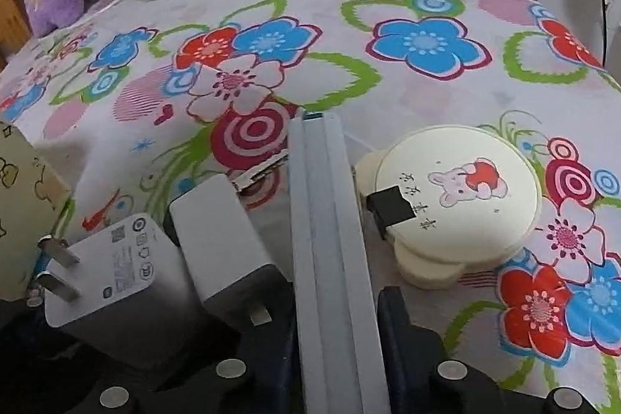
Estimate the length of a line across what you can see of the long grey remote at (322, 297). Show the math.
Physical span ≈ 2.0 cm
Edge pixels: (295, 301), (373, 292)
Span in the image = sqrt((373 - 295)^2 + (301 - 292)^2) = 79 px
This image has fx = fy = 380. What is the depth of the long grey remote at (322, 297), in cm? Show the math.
Distance = focal length * physical span / span in the image = 380 * 2.0 / 79 = 9.6 cm
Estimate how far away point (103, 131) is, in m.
0.231
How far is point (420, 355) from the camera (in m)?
0.084
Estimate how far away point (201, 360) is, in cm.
12.4
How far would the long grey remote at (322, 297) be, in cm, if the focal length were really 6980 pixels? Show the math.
Distance = focal length * physical span / span in the image = 6980 * 2.0 / 79 = 176.7 cm
